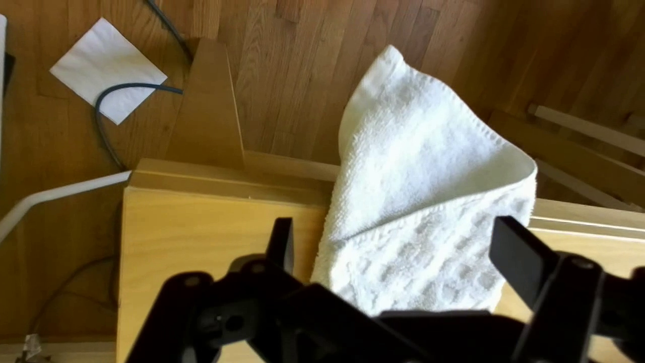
In this picture, how far from the camera is pixel (498, 124)?
a. 720mm
b. 1672mm
c. 1097mm
c. 1097mm
Which of the two, pixel (558, 99) or pixel (61, 158), is further from the camera?
a. pixel (558, 99)
b. pixel (61, 158)
a. pixel (558, 99)
Pixel (27, 48) and pixel (141, 305): which of them is farther from the lens?
a. pixel (141, 305)
b. pixel (27, 48)
b. pixel (27, 48)
What distance is pixel (281, 265) from the camera at?
a. 41mm
b. 72mm
c. 124mm
c. 124mm
In this picture, how far from the camera is pixel (23, 224)?
a. 284mm
b. 1797mm
c. 971mm
d. 525mm
c. 971mm
